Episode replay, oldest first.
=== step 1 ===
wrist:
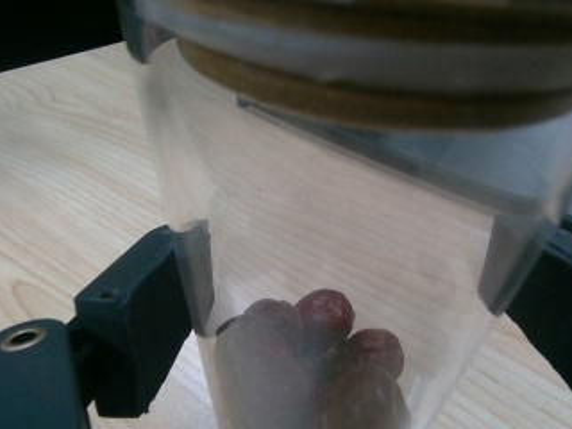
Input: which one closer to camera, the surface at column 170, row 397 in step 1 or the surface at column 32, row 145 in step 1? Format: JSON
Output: {"result": "surface at column 170, row 397 in step 1"}
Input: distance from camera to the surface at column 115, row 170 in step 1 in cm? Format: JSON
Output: {"result_cm": 26.8}
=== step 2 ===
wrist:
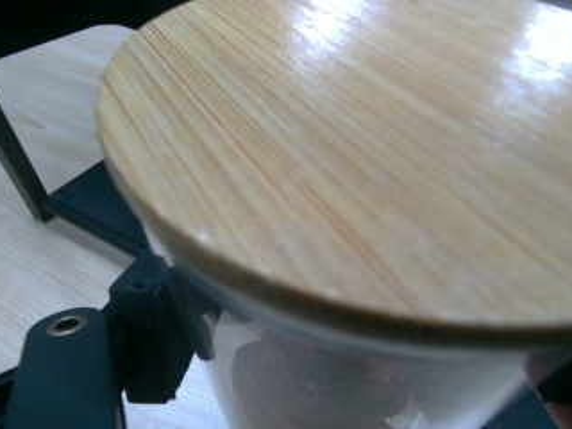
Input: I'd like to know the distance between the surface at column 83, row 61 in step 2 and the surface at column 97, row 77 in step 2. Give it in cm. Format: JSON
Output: {"result_cm": 3.9}
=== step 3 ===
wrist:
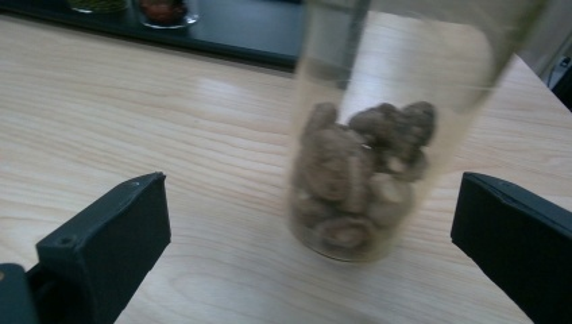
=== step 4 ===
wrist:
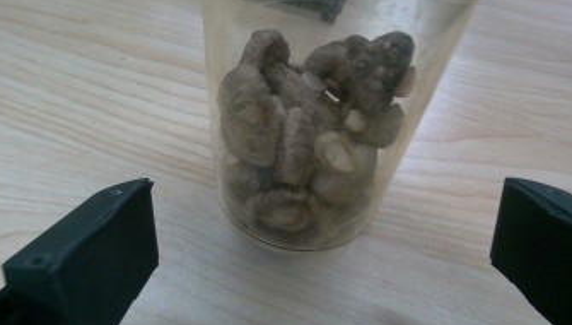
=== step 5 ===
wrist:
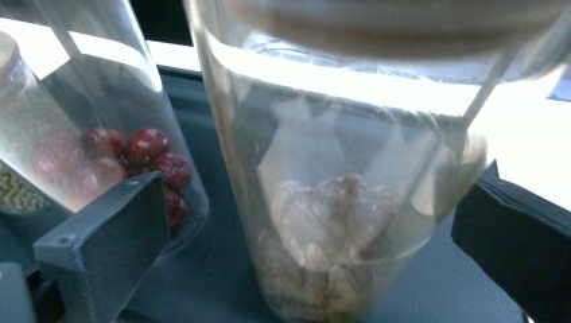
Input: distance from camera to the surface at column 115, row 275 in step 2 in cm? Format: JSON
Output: {"result_cm": 22.2}
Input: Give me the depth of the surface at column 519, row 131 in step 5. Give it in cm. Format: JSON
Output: {"result_cm": 23.2}
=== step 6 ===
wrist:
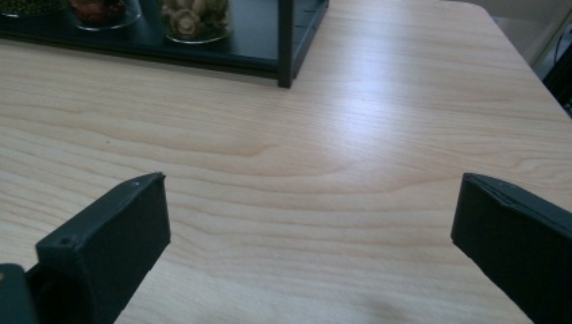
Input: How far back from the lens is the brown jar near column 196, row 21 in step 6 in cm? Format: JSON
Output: {"result_cm": 24.7}
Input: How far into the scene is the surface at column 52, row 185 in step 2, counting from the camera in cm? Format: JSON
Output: {"result_cm": 27.1}
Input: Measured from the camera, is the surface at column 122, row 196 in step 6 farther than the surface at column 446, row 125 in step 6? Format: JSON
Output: {"result": false}
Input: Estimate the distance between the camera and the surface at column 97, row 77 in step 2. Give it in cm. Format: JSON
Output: {"result_cm": 38.1}
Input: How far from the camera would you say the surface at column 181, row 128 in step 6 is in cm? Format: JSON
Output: {"result_cm": 18.8}
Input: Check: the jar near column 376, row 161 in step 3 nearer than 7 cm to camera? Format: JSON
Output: {"result": false}
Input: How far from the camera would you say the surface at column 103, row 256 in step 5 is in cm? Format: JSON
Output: {"result_cm": 6.0}
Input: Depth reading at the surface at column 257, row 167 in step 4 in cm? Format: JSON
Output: {"result_cm": 10.7}
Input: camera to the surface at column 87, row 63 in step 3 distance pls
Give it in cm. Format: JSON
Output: {"result_cm": 25.2}
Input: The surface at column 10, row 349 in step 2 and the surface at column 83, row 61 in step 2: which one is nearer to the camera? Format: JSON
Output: {"result": "surface at column 10, row 349 in step 2"}
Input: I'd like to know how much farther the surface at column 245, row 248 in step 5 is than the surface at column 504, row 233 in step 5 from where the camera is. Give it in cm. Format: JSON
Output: {"result_cm": 9.3}
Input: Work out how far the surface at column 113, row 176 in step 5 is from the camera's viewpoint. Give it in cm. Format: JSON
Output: {"result_cm": 11.5}
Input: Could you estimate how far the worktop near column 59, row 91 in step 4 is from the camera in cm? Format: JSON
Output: {"result_cm": 17.2}
